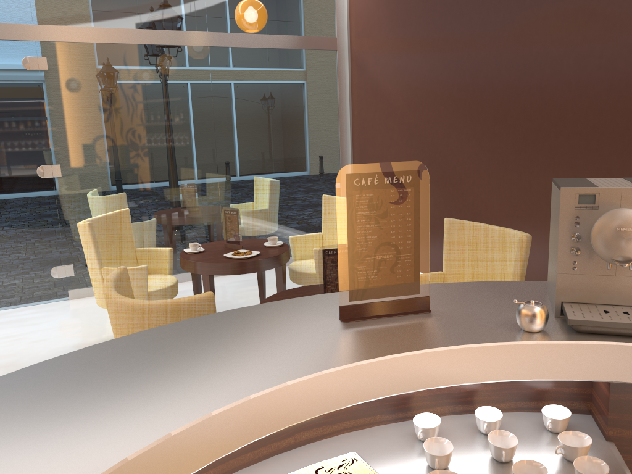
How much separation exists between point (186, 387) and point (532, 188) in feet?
11.8

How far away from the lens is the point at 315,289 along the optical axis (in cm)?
323

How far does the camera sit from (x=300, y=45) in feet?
20.4

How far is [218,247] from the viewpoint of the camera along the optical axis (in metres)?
4.49

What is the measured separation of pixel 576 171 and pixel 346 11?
3714mm

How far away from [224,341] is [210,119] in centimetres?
488

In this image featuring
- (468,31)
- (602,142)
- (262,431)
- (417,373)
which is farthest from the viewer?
(468,31)

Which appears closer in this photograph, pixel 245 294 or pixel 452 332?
pixel 452 332

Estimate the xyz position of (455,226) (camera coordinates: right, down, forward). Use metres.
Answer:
(0.88, -0.07, 3.46)

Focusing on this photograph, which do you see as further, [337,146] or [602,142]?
[337,146]

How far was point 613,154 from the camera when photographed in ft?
11.0

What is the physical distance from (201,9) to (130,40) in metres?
0.81

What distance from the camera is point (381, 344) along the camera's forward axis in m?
1.30

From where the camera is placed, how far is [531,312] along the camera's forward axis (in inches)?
51.6

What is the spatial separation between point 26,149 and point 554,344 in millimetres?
5206

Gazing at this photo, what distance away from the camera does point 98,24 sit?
5272 millimetres

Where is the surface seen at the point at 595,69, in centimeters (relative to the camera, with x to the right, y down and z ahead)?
(175, -105, 342)

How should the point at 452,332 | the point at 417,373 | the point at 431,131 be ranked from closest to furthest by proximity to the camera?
the point at 417,373, the point at 452,332, the point at 431,131

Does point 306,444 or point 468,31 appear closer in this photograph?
point 306,444

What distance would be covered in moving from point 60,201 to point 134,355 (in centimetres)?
462

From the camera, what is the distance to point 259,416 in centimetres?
109

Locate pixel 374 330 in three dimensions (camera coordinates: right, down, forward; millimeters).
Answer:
(149, 237, 1386)

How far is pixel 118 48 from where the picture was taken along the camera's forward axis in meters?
5.38
